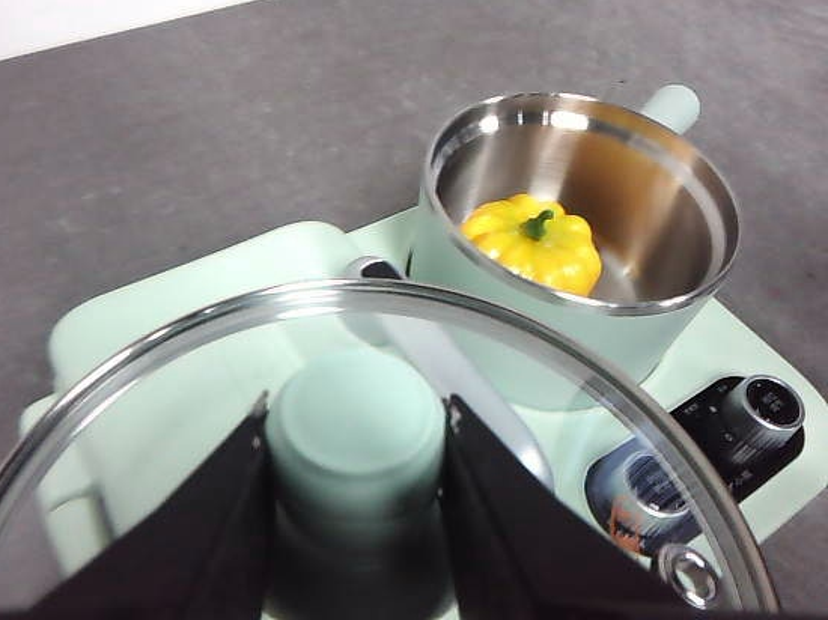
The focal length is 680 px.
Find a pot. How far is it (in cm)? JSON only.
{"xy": [509, 318], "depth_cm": 17.1}
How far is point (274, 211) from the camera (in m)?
0.519
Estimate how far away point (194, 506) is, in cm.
8.5
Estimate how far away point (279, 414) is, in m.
0.106
